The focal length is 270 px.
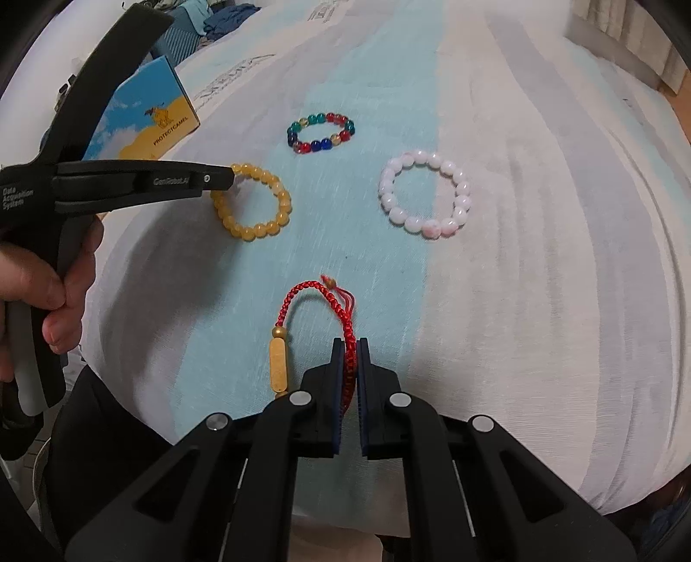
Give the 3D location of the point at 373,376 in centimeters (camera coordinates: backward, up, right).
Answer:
(-9.4, -3.5, 0.8)

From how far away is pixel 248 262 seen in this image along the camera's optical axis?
0.584ft

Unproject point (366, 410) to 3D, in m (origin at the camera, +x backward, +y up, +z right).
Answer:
(-0.078, -0.041, 0.004)

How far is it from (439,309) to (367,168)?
123mm

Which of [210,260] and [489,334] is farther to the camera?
[210,260]

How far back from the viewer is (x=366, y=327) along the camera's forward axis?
0.152m

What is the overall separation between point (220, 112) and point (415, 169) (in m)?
0.285

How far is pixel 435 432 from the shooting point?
0.063m

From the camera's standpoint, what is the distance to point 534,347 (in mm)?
133

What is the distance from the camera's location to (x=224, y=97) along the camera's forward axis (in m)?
0.303

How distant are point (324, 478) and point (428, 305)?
11.9 cm

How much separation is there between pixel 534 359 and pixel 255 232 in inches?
8.16

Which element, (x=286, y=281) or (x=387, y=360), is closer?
(x=387, y=360)

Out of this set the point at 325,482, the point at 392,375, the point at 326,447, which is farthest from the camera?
the point at 325,482

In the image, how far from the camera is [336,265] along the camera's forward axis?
0.558 ft

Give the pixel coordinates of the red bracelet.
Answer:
(302,289)

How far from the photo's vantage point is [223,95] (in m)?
0.309

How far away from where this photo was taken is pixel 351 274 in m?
0.166
